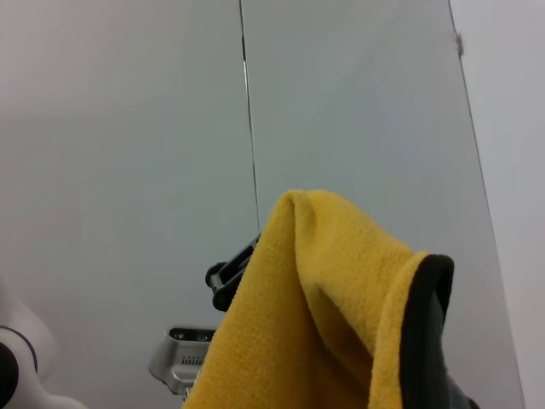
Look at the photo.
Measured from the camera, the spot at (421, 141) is 86.3 centimetres away.
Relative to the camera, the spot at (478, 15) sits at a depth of 88.3 centimetres.
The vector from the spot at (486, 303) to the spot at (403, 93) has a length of 36.9 centimetres.
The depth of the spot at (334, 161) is 82.7 centimetres.
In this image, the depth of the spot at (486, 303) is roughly 80.0 centimetres.
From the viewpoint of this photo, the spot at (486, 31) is 85.9 centimetres away.
